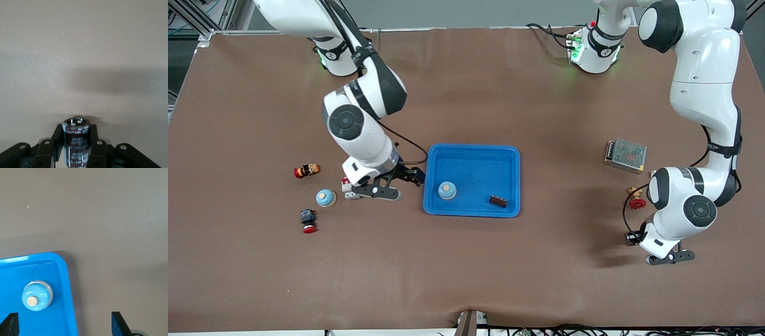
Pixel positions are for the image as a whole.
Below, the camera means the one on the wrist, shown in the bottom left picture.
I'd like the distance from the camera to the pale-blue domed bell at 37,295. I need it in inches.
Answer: 12.4
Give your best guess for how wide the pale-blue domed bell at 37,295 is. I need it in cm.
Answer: 6.4
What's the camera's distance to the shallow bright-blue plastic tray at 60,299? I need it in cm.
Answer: 35.0
